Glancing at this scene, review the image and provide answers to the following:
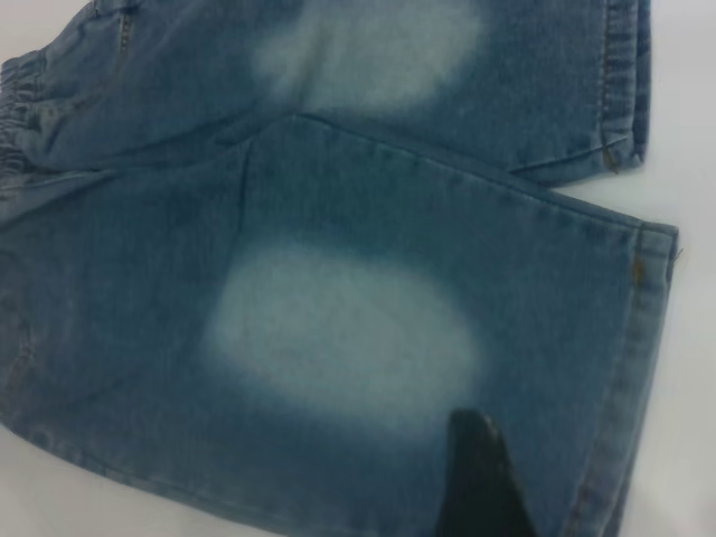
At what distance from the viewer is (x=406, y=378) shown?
36.6 centimetres

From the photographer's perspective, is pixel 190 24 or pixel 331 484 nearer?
pixel 331 484

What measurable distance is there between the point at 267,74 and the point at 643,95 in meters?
0.237

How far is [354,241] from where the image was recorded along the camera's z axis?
0.398 meters

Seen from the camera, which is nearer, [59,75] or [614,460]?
[614,460]

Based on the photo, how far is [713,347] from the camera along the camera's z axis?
0.324m

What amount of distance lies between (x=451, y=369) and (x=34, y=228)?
323mm

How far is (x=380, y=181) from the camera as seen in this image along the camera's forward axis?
1.313 feet

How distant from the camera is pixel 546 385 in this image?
1.118 ft

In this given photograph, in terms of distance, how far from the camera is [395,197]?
0.395 meters

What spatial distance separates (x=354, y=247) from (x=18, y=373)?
0.252 metres

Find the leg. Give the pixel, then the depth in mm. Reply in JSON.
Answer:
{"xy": [336, 336], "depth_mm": 387}

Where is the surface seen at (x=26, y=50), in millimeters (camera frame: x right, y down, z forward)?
(-270, -186, 570)

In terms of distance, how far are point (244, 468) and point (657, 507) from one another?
0.213m

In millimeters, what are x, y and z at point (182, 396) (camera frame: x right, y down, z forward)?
(-102, 74, 411)

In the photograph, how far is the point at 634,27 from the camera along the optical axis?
38.5 cm

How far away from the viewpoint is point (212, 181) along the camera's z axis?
0.447 meters
